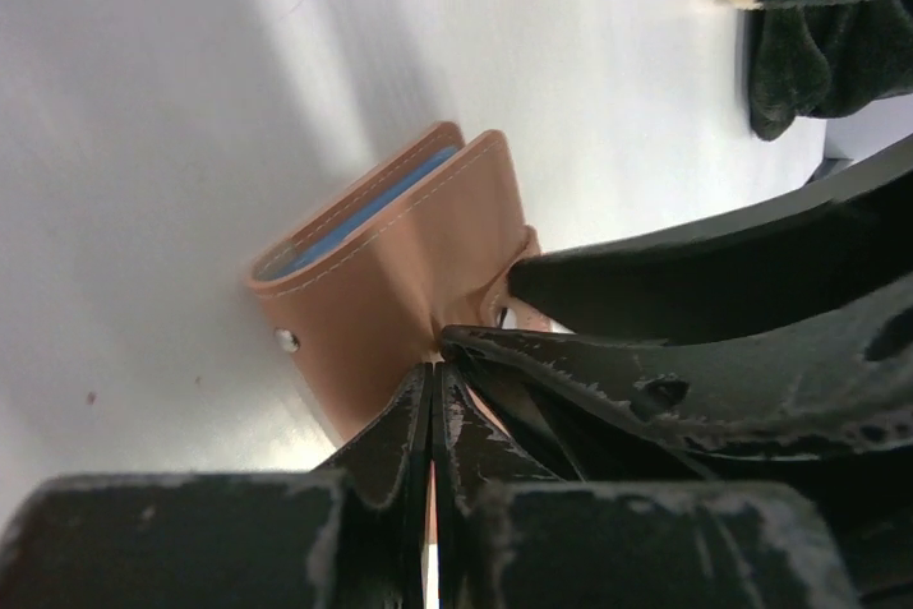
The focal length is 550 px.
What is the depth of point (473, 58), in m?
0.15
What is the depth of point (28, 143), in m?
0.09
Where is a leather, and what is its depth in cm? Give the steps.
Pixel: (409, 277)
Edges: (293, 356), (516, 185)
Apparent size = √((516 - 293)² + (356 - 185)²) = 281 px
Physical size ≈ 7.3 cm
Distance from the camera = focal length · physical size / apparent size = 550 · 7.3 / 281 = 14.3 cm
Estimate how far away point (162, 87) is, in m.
0.10
